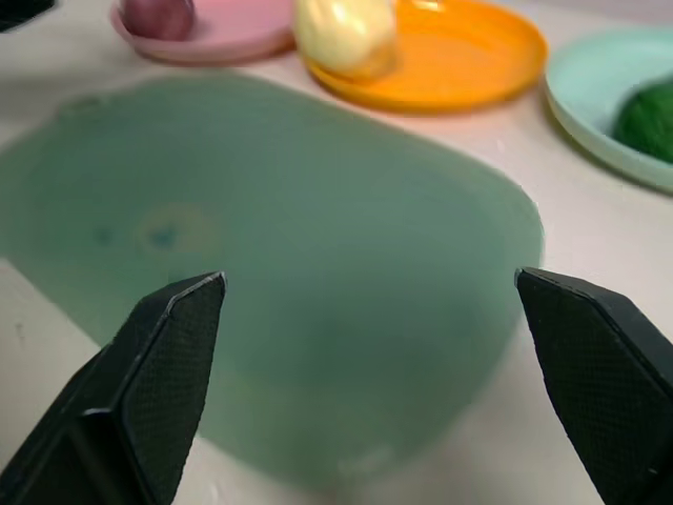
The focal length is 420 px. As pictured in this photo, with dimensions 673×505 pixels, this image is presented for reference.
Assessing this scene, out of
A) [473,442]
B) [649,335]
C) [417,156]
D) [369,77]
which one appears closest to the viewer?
[649,335]

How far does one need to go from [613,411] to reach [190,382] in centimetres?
7.3

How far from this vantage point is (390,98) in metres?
0.28

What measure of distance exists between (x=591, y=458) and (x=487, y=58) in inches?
13.09

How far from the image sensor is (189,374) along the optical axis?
0.254 ft

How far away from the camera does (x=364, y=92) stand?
29.0cm

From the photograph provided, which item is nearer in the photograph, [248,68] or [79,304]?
[79,304]

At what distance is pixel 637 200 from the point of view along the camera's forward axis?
0.756 ft

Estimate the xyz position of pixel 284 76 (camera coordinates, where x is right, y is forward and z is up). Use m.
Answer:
(-0.039, 0.334, 0.142)

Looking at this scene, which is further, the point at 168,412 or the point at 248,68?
the point at 248,68

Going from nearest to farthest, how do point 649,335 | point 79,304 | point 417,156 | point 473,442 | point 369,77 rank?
1. point 649,335
2. point 473,442
3. point 79,304
4. point 417,156
5. point 369,77

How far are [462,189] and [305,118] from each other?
12.2 centimetres

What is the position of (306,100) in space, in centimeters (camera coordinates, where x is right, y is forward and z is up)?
(-1.9, 30.5, 11.1)

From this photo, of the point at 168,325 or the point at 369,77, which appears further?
the point at 369,77

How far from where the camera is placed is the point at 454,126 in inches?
11.10

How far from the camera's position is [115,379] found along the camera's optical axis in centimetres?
5.8

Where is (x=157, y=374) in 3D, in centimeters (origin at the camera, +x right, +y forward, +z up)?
(-2.7, 6.4, -1.9)

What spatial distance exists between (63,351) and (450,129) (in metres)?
0.25

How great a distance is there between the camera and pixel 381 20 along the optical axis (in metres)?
0.29

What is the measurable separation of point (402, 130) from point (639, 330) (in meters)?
0.23

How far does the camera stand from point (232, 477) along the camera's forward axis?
14.0 cm

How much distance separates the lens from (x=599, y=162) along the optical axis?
0.25 metres

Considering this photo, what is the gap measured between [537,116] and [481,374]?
0.684 ft
